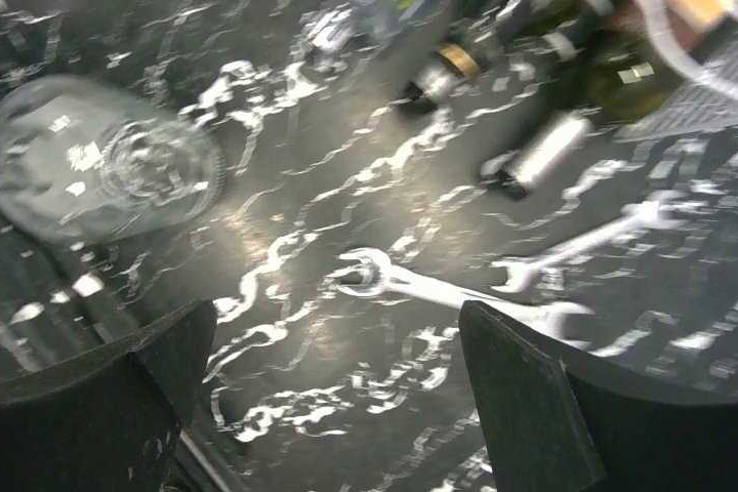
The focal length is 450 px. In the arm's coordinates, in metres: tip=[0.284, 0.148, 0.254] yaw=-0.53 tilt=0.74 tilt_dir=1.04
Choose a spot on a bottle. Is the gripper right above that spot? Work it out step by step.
Bottle: at (632, 81)
Where the gripper would land: (335, 237)
Error right in the picture ≈ 0.203 m
Error up in the picture ≈ 0.113 m
Picture right, in the arm's axes = (cos(yaw), sin(yaw)) = (cos(-0.53), sin(-0.53)) = (0.863, -0.506)
Picture up, in the arm's axes = (-sin(yaw), cos(yaw)) = (0.506, 0.863)
Move = error right · picture right + error up · picture up = 0.203 · (0.863, -0.506) + 0.113 · (0.506, 0.863) = (0.232, -0.005) m
Target = tip + move = (0.284, 0.148) + (0.232, -0.005) = (0.516, 0.143) m
Distance to move = √(0.232² + (-0.005)²) = 0.232 m
Lined up (within 0.02 m)? 0.232 ≥ 0.02, so no
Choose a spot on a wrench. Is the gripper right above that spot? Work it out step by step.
Wrench: at (647, 214)
Where the gripper would land: (335, 237)
Error right in the picture ≈ 0.267 m
Error up in the picture ≈ 0.020 m
Picture right, in the arm's axes = (cos(yaw), sin(yaw)) = (cos(-0.53), sin(-0.53)) = (0.863, -0.506)
Picture up, in the arm's axes = (-sin(yaw), cos(yaw)) = (0.506, 0.863)
Move = error right · picture right + error up · picture up = 0.267 · (0.863, -0.506) + 0.020 · (0.506, 0.863) = (0.241, -0.118) m
Target = tip + move = (0.284, 0.148) + (0.241, -0.118) = (0.525, 0.030) m
Distance to move = √(0.241² + (-0.118)²) = 0.268 m
Lined up (within 0.02 m)? 0.268 ≥ 0.02, so no
